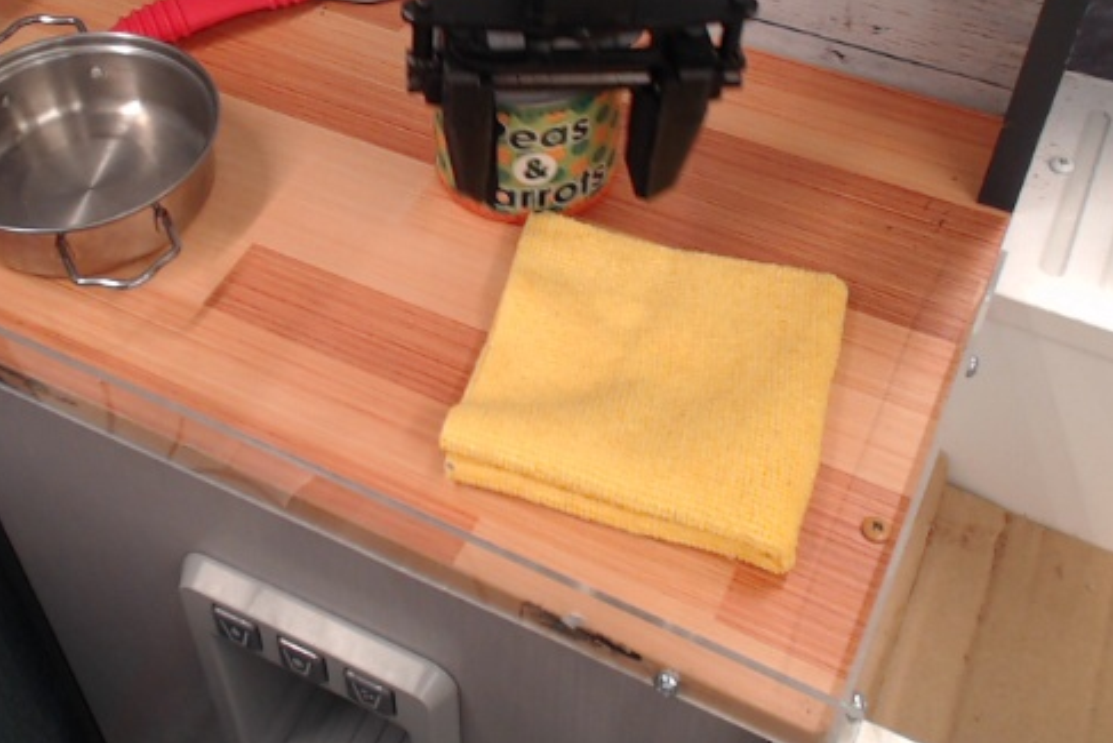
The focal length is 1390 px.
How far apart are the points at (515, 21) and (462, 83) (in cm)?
2.3
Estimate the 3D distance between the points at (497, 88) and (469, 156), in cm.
2.5
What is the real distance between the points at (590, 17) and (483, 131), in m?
0.048
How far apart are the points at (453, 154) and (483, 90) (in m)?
0.026
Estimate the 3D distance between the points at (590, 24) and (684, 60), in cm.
3.3
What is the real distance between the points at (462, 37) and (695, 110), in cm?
7.2
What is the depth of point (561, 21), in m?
0.391
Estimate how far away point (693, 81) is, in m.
0.404
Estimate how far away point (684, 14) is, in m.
0.399
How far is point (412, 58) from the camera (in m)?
0.408
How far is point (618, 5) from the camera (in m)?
0.389
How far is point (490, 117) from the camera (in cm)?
40.8
